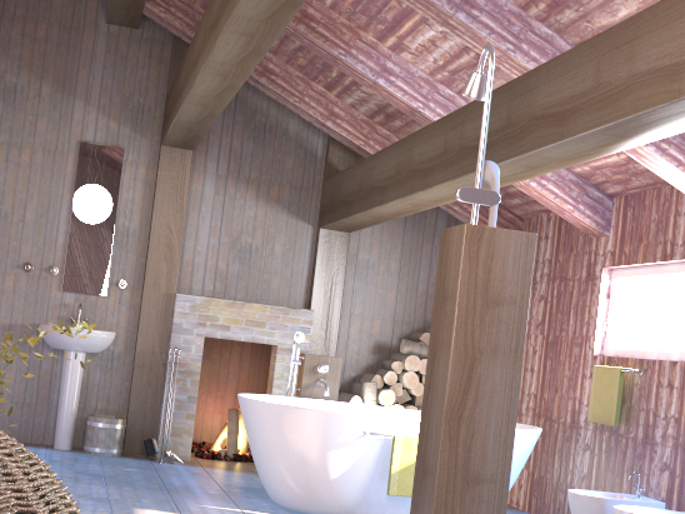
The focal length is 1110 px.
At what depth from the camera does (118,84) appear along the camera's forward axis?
888 centimetres

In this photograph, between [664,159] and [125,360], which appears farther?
[125,360]

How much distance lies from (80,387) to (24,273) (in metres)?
1.00

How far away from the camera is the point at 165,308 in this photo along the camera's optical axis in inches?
346

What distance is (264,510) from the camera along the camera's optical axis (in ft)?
21.5

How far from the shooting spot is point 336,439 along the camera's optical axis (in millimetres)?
6405

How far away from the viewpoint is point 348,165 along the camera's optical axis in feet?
30.2

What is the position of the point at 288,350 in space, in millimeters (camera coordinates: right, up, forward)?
(-438, -755, 8887)

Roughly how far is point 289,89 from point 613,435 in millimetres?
3546

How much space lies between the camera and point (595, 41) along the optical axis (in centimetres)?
451

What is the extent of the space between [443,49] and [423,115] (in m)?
0.62

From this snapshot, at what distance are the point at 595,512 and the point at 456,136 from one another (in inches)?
86.4

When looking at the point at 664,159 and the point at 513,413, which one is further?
the point at 664,159

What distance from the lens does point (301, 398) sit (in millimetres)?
7485

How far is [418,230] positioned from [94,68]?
2972mm

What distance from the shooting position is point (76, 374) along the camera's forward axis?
844 centimetres

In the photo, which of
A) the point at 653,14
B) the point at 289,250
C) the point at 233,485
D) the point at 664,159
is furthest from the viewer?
the point at 289,250

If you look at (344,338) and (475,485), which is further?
(344,338)

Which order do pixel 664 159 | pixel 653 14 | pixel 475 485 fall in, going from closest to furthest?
pixel 475 485
pixel 653 14
pixel 664 159

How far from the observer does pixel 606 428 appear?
7.01 metres

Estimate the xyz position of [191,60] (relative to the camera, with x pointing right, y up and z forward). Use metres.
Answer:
(-0.93, 1.21, 6.89)

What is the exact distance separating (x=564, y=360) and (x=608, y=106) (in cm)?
372

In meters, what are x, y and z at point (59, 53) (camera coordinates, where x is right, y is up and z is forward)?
(-2.24, 1.61, 8.78)
